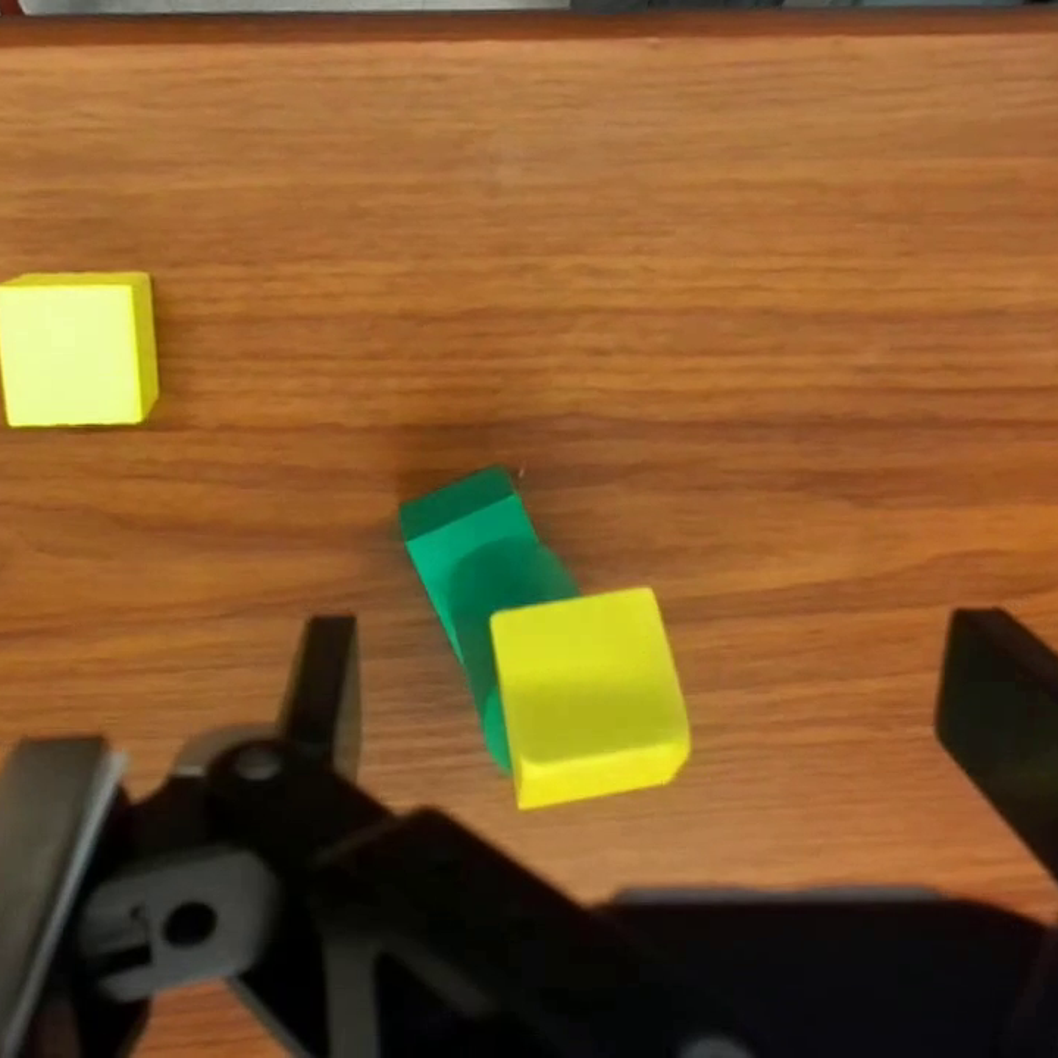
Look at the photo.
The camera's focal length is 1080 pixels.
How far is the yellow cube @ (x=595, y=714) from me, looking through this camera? Approx. 18.0 centimetres
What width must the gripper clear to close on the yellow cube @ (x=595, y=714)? Approx. 3.0 centimetres
